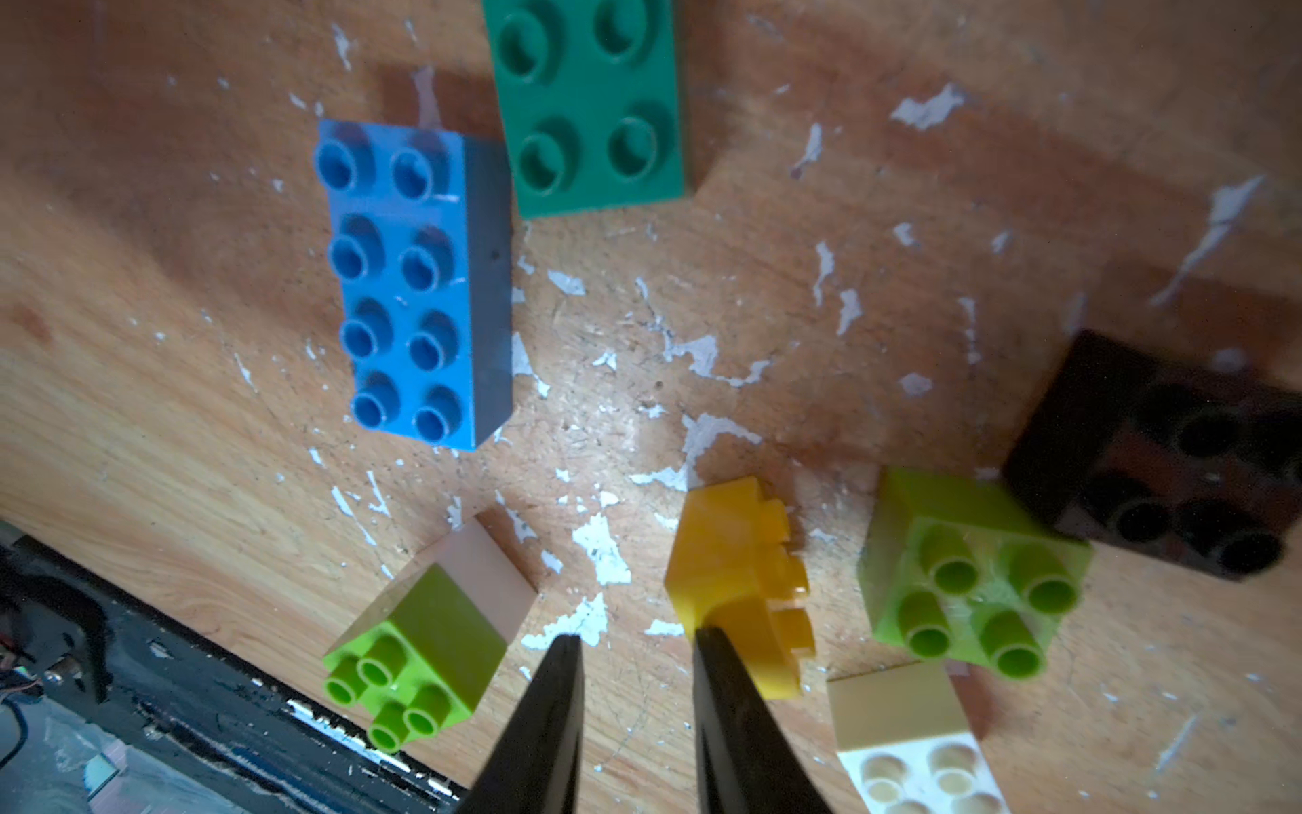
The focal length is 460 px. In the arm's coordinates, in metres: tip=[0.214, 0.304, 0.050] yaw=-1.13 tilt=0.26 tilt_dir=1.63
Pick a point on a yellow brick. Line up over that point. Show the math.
Yellow brick: pixel (740, 564)
Going straight down, the gripper lands at: (672, 540)
Error right in the picture ≈ 0.019 m
Error up in the picture ≈ 0.021 m (measured parallel to the ground, though from here the point appears below the landing spot)
Picture right, in the arm's axes = (cos(yaw), sin(yaw)) = (cos(-1.13), sin(-1.13)) = (0.427, -0.904)
Picture up, in the arm's axes = (-sin(yaw), cos(yaw)) = (0.904, 0.427)
Move = error right · picture right + error up · picture up = 0.019 · (0.427, -0.904) + 0.021 · (0.904, 0.427) = (0.027, -0.008) m
Goal = tip + move = (0.214, 0.304) + (0.027, -0.008) = (0.241, 0.296) m
Length of the move = √(0.027² + (-0.008)²) = 0.028 m
Lined up before moving (within 0.02 m)? 0.028 ≥ 0.02, so no
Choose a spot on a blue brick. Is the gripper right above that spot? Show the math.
Blue brick: pixel (415, 283)
Going straight down, the gripper lands at: (672, 540)
Error right in the picture ≈ -0.053 m
Error up in the picture ≈ 0.067 m
Picture right, in the arm's axes = (cos(yaw), sin(yaw)) = (cos(-1.13), sin(-1.13)) = (0.427, -0.904)
Picture up, in the arm's axes = (-sin(yaw), cos(yaw)) = (0.904, 0.427)
Move = error right · picture right + error up · picture up = -0.053 · (0.427, -0.904) + 0.067 · (0.904, 0.427) = (0.038, 0.077) m
Goal = tip + move = (0.214, 0.304) + (0.038, 0.077) = (0.252, 0.381) m
Length of the move = √(0.038² + 0.077²) = 0.086 m
Lined up (within 0.02 m)? 0.086 ≥ 0.02, so no
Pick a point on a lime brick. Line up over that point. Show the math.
Lime brick: pixel (972, 570)
Going straight down, the gripper lands at: (672, 540)
Error right in the picture ≈ 0.064 m
Error up in the picture ≈ 0.018 m (measured parallel to the ground, though from here the point appears below the landing spot)
Picture right, in the arm's axes = (cos(yaw), sin(yaw)) = (cos(-1.13), sin(-1.13)) = (0.427, -0.904)
Picture up, in the arm's axes = (-sin(yaw), cos(yaw)) = (0.904, 0.427)
Move = error right · picture right + error up · picture up = 0.064 · (0.427, -0.904) + 0.018 · (0.904, 0.427) = (0.044, -0.050) m
Goal = tip + move = (0.214, 0.304) + (0.044, -0.050) = (0.258, 0.254) m
Length of the move = √(0.044² + (-0.050)²) = 0.067 m
Lined up before moving (within 0.02 m)? 0.067 ≥ 0.02, so no
